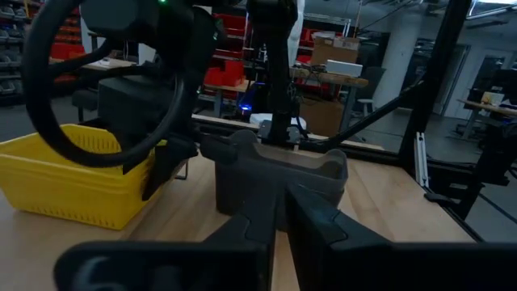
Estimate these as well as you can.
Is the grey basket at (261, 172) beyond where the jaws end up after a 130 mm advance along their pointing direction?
yes

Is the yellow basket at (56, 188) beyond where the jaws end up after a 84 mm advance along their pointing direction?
yes

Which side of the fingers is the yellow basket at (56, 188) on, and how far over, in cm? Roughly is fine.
23 left

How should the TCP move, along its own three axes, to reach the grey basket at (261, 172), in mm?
10 left, 97 down, 226 forward

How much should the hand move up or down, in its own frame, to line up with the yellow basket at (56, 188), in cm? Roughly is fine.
8 down

